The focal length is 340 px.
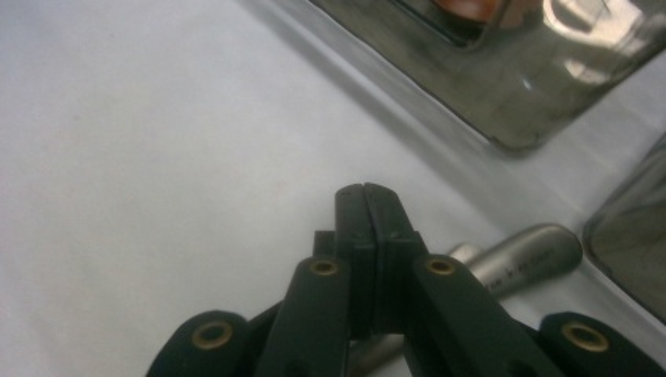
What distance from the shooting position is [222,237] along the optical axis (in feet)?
0.404

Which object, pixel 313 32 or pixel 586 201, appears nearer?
pixel 586 201

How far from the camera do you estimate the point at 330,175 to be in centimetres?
12.9

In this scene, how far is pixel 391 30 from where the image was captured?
125 millimetres

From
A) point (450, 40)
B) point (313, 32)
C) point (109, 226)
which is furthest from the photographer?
point (313, 32)

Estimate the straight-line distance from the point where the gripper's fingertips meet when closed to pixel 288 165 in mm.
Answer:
35

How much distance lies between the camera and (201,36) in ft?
0.499

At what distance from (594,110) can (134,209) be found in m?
0.180

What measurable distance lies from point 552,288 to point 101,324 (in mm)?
152

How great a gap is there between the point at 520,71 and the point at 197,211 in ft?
0.377

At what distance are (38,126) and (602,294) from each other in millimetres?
222

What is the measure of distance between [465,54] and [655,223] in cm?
6.8

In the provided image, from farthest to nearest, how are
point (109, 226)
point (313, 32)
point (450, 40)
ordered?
point (313, 32), point (109, 226), point (450, 40)

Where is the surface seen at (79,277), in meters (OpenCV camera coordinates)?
(-0.090, 0.032, 0.121)

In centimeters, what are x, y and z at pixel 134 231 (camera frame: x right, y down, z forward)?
(-7.3, 1.6, 12.5)

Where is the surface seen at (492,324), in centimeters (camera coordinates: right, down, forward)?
(2.5, 2.2, 5.4)

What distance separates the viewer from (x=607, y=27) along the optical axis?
7.0cm

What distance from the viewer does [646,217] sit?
0.089 meters

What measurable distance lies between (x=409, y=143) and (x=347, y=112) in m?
0.027

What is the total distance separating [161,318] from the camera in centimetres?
11.5

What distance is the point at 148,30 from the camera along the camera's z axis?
155 millimetres

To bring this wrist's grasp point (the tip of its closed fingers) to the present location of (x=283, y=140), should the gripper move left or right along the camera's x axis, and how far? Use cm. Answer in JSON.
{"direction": "left", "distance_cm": 2.8}

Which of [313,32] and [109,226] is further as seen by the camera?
[313,32]

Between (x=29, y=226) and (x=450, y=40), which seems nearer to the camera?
(x=450, y=40)

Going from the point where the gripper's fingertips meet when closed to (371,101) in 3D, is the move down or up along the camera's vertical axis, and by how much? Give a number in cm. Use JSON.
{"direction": "up", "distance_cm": 4.2}

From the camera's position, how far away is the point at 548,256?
10.9cm

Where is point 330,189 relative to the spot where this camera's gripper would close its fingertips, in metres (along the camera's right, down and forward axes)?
(-0.010, -0.006, 0.015)
